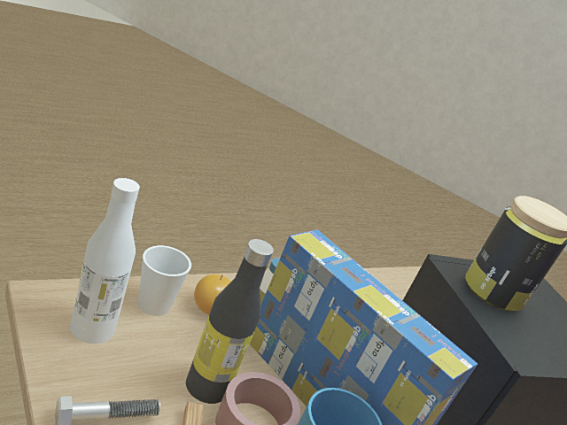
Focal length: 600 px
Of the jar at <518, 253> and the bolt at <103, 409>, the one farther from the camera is the jar.
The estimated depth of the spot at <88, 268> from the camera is 731 mm.
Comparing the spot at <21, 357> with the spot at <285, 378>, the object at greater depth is the spot at <285, 378>.
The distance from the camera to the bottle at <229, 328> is 703 mm.
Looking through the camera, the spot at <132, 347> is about 801 mm away.
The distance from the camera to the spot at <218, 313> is 705 mm.
